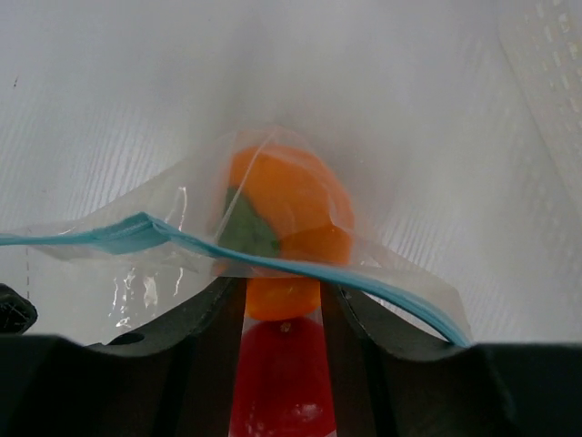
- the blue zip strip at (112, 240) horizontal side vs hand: left
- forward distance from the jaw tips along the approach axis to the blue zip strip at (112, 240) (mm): 48
